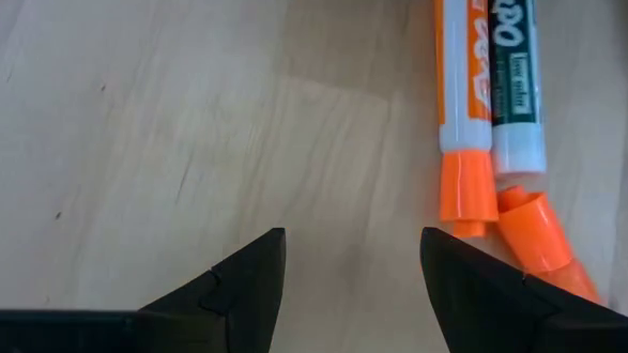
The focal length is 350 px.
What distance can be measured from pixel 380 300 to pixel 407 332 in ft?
0.047

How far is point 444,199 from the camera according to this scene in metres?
0.115

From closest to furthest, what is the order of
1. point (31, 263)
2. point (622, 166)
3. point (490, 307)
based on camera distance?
point (490, 307), point (31, 263), point (622, 166)

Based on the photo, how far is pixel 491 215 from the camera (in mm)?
110

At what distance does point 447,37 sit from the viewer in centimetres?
12.2

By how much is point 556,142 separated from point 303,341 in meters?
0.121

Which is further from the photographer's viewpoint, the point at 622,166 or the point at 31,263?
the point at 622,166

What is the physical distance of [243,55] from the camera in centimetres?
12.8

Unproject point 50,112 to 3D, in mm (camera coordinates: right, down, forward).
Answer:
(-91, -22, 118)

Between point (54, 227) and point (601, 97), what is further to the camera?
point (601, 97)

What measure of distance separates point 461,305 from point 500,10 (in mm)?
105

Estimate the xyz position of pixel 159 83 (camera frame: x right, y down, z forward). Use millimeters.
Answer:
(-55, -33, 124)

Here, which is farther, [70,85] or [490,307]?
[70,85]

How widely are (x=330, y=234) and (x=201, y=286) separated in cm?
6.1

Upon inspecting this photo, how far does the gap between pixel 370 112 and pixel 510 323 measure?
0.085m

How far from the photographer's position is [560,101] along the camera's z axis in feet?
0.449

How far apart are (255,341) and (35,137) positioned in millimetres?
102

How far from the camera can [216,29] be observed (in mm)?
129

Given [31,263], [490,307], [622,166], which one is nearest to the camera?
[490,307]

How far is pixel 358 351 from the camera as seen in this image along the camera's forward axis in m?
0.116

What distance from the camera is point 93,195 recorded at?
0.379 feet

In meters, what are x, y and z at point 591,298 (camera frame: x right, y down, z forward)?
(0.093, 0.041, 0.115)

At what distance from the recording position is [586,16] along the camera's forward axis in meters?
0.144
